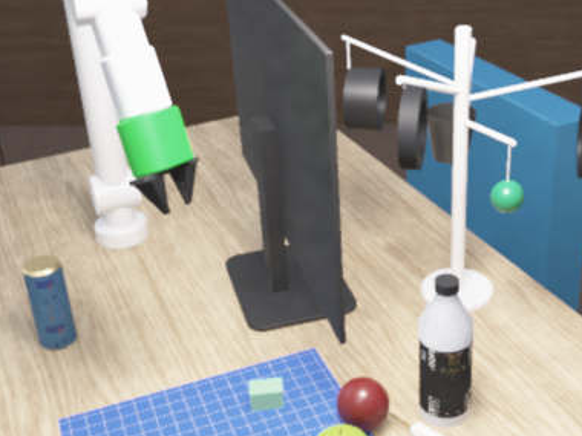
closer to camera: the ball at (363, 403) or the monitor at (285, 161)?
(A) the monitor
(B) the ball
B
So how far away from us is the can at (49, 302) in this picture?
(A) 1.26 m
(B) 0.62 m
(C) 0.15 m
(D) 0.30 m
A
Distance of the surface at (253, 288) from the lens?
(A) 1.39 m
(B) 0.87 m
A
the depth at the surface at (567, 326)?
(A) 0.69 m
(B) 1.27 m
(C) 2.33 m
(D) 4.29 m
B
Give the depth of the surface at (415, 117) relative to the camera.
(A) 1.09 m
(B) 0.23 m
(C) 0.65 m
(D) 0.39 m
A
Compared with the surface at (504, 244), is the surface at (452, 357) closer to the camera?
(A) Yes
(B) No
A
